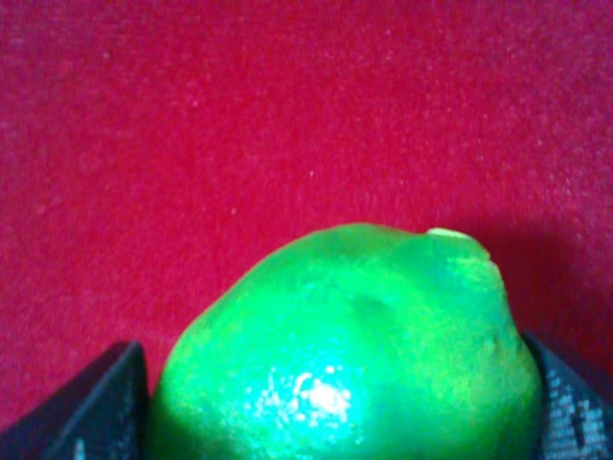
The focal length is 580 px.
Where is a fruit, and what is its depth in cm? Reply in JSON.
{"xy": [344, 355], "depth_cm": 8.2}
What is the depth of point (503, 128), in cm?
18.3
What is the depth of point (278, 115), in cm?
18.5
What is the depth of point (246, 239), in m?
0.19
